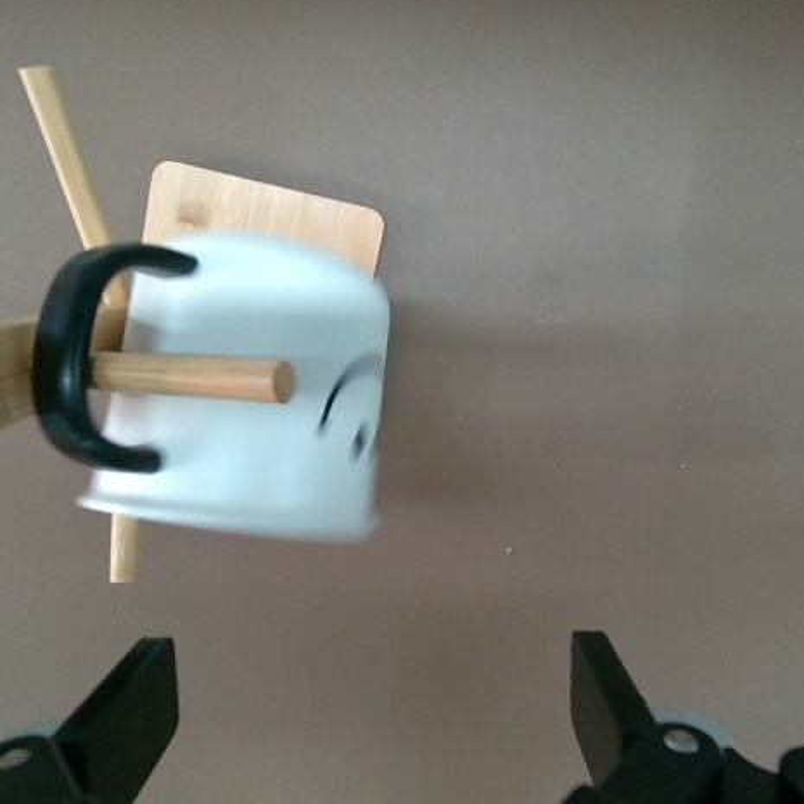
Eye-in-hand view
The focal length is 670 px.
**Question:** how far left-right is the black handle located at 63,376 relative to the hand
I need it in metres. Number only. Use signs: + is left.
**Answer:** 0.074

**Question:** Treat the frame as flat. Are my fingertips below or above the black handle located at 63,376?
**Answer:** below

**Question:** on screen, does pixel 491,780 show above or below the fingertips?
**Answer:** below

